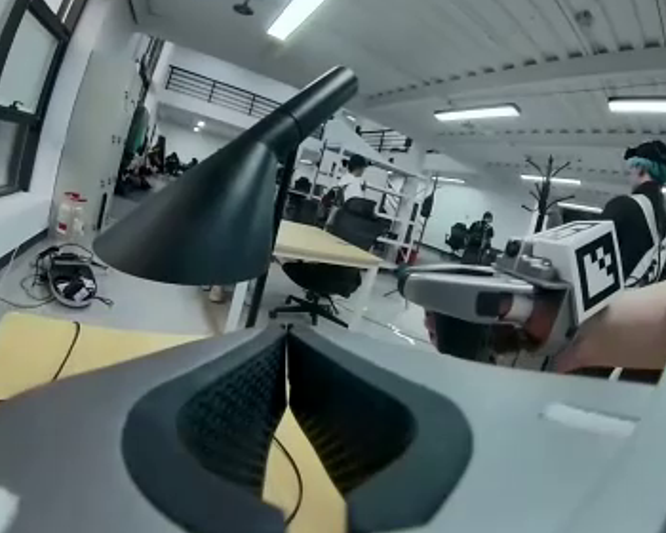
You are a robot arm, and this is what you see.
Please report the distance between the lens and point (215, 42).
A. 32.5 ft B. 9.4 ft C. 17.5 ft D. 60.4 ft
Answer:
B.
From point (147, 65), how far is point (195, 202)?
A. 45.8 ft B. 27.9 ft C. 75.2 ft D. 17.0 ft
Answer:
D.
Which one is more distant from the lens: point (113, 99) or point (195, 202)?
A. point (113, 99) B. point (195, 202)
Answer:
A.
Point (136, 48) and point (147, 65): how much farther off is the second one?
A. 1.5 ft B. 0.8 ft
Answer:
A.
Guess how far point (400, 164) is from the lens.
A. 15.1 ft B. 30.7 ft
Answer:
A.
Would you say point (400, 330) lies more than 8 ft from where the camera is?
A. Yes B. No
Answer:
A.
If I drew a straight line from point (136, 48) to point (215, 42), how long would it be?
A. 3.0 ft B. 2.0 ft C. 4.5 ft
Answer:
C.
